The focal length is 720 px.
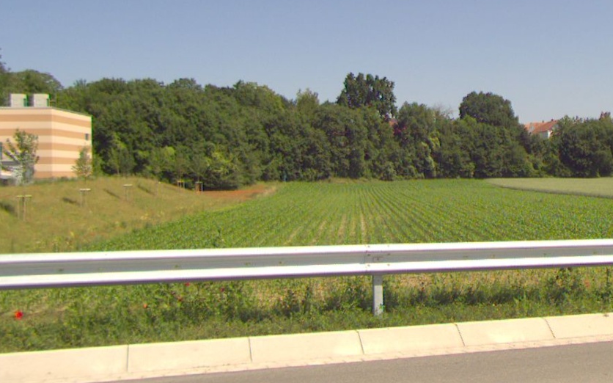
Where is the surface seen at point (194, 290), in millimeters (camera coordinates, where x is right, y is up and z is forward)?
(-1138, -1007, 7930)

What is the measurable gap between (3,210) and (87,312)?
27389mm

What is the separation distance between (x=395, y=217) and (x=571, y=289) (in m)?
43.4

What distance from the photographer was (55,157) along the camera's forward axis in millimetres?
71869

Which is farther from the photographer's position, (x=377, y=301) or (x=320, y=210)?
(x=320, y=210)

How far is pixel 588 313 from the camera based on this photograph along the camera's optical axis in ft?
24.0

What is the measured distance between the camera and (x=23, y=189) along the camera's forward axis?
2119 inches

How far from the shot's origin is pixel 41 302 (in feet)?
80.8

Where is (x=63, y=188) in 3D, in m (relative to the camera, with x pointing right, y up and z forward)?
(-18.44, 0.30, 59.52)

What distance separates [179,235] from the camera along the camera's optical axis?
136 feet

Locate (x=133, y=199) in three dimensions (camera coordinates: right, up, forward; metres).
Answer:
(-14.76, -0.65, 66.25)

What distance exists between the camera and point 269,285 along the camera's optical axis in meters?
8.52

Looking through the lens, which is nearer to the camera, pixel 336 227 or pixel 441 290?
pixel 441 290

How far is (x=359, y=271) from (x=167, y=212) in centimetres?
5216

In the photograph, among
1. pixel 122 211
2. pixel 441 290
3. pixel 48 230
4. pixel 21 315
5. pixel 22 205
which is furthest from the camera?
pixel 122 211

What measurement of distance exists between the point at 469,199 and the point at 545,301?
6699 centimetres

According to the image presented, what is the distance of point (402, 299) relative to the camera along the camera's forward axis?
786cm

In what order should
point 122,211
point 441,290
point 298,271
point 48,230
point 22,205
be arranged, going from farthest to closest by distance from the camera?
point 122,211, point 22,205, point 48,230, point 441,290, point 298,271

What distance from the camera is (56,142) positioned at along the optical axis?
72249 millimetres

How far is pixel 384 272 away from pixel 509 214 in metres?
48.1

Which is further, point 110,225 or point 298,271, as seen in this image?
point 110,225

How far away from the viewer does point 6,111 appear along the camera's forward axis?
70.4 meters

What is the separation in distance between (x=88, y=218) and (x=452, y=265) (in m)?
47.4
